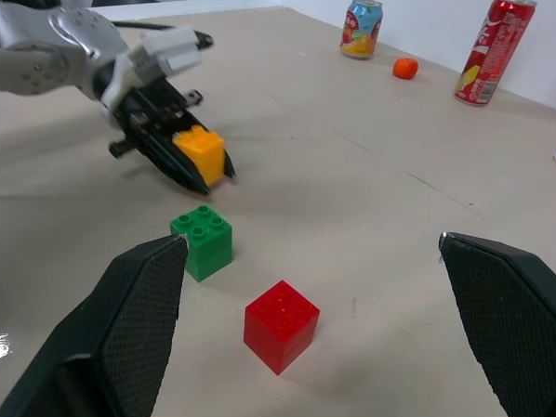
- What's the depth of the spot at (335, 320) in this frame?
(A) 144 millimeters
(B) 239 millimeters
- B
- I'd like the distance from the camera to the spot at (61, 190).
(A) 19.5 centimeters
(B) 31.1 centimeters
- B
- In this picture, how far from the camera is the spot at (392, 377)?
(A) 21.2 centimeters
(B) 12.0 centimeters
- A
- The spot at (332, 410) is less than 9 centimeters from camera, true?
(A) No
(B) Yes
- A
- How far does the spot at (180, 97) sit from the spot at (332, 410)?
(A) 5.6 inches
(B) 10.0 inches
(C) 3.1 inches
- B
